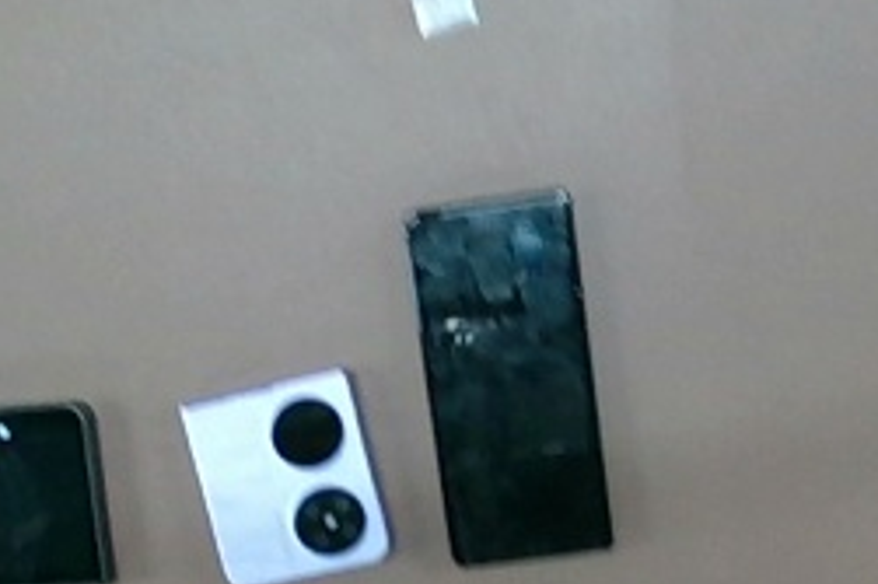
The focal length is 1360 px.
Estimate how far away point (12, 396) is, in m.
0.598
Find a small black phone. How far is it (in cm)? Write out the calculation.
Pixel: (494, 260)
Edge pixels: (486, 201), (534, 555)
Apparent size = sqrt((534 - 486)^2 + (555 - 201)^2) = 357 px
Actual size: about 15.4 cm
Depth = focal length * actual size / apparent size = 1360 * 15.4 / 357 = 58.7 cm
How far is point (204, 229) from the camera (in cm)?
58.3
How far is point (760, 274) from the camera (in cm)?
58.3
